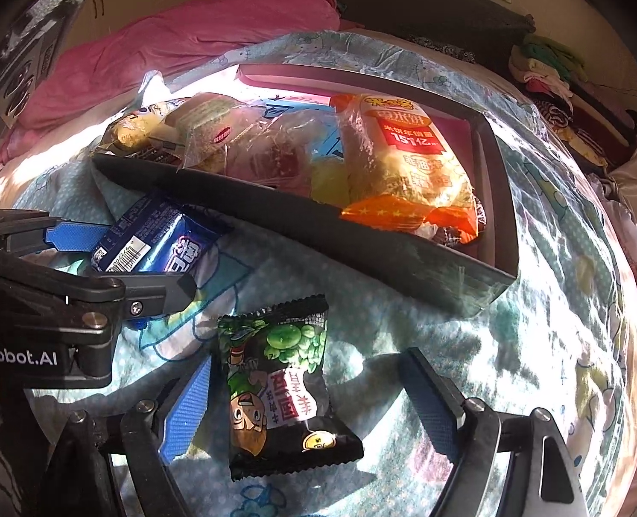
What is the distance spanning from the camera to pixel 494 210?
13.2cm

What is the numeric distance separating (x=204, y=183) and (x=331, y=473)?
141 mm

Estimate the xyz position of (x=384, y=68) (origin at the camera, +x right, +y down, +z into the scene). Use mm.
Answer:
(128, -369, 397)

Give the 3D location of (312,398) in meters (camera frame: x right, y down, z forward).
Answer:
(-0.002, 0.048, 0.081)

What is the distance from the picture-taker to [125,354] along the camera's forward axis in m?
0.096

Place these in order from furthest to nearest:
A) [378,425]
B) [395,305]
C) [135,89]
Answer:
1. [135,89]
2. [395,305]
3. [378,425]

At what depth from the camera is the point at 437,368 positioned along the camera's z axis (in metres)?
0.100

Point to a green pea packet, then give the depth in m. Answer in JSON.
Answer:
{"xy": [280, 387], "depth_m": 0.079}

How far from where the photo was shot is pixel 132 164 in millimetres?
127

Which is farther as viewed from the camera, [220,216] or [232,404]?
[220,216]

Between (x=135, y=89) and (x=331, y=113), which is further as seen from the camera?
(x=135, y=89)

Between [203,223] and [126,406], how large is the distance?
0.100 meters

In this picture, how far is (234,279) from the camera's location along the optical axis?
4.72 inches

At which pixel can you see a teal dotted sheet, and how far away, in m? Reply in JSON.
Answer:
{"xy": [400, 323], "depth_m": 0.107}

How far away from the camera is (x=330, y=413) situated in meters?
0.083

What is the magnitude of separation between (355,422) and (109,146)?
0.187 m

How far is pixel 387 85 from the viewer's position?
0.770 ft

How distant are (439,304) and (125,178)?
20.9cm

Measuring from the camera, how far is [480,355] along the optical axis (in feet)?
0.329
